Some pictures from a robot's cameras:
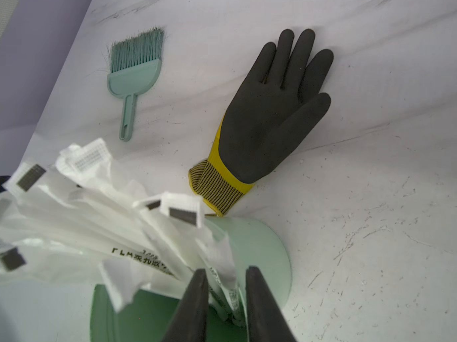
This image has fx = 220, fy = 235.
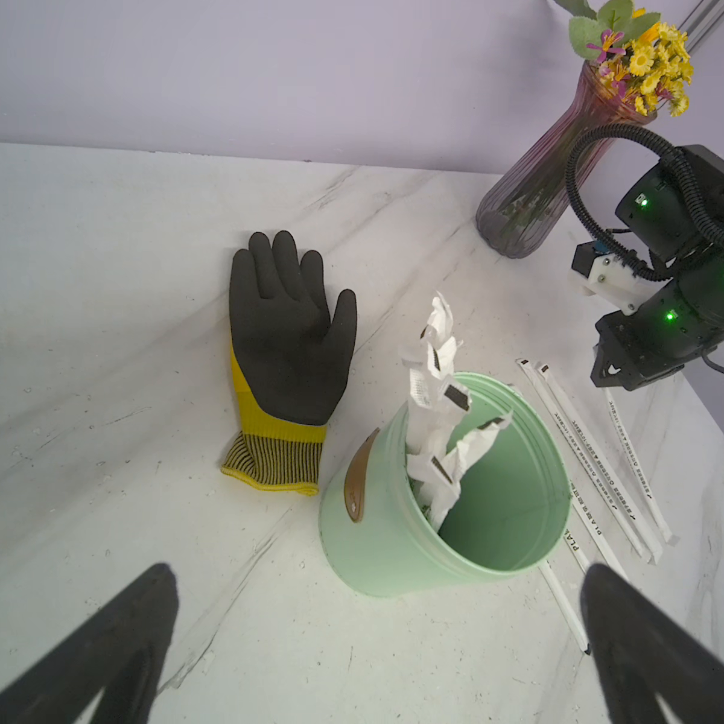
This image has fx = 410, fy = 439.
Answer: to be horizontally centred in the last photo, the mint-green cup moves left.
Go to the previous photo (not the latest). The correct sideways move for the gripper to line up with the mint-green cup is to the left.
